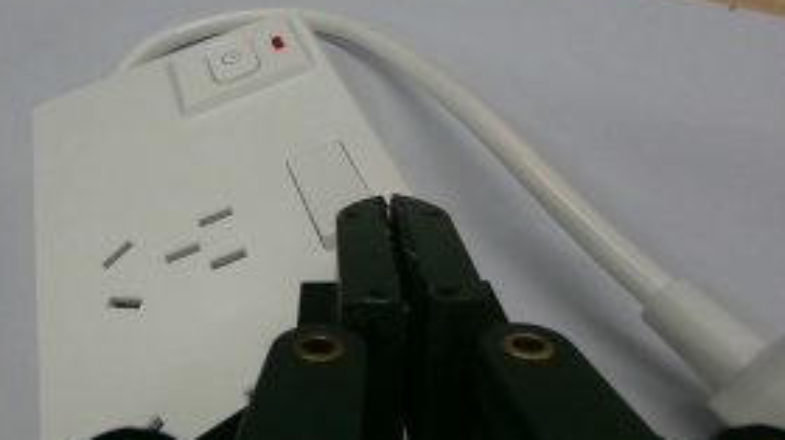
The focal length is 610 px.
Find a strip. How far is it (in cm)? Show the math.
Location: (161, 211)
Opposite edges: (36, 300), (393, 166)
Apparent span = sqrt((393 - 36)**2 + (300 - 166)**2) = 381 px
Real span ~ 8.3 cm
Depth = focal length * real span / apparent span = 610 * 8.3 / 381 = 13.3 cm
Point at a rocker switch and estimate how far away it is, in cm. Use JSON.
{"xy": [225, 68], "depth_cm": 16.7}
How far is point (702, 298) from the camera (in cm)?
10.3
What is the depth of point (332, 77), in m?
0.161
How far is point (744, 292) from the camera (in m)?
0.129
